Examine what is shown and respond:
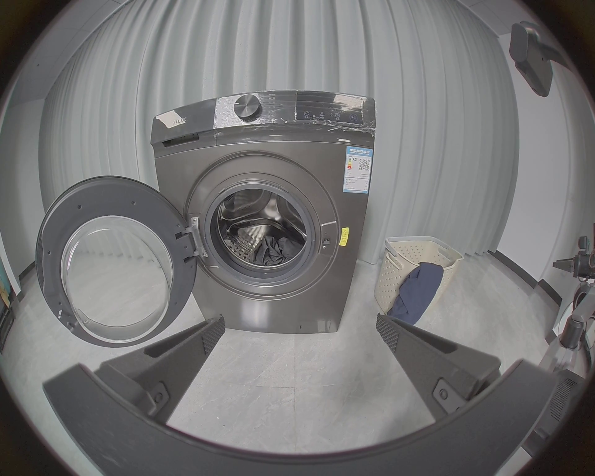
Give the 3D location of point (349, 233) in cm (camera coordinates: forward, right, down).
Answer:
(42.2, 13.9, -1.1)

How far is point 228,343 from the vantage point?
22.54 inches

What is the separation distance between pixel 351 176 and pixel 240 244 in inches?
22.65

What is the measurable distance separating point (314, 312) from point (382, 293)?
40.7 cm

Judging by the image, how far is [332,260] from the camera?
1.514ft

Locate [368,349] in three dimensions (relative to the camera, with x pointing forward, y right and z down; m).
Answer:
(0.554, 0.293, 0.466)

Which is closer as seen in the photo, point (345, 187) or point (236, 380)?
point (345, 187)

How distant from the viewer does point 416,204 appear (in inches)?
37.39

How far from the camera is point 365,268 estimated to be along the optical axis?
3.532ft

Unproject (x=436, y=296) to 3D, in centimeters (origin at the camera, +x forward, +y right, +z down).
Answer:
(63.1, 70.8, 29.6)

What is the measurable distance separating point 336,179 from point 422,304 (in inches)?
24.25

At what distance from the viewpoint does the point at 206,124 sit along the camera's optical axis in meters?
0.29

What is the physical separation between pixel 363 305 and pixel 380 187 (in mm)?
695

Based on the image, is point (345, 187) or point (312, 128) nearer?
point (312, 128)

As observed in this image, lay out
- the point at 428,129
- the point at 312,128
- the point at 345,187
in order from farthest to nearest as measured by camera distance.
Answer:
the point at 428,129
the point at 345,187
the point at 312,128

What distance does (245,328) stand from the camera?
616mm

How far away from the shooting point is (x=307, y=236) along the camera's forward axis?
43.3 centimetres

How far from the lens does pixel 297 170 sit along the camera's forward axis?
1.179 feet

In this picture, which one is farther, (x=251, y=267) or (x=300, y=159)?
(x=251, y=267)

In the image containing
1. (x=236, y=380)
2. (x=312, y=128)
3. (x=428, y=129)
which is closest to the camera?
(x=312, y=128)

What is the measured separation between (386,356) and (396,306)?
21.6 centimetres

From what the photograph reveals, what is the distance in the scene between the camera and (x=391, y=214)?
1.00m

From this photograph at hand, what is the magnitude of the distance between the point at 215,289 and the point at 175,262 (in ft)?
0.63
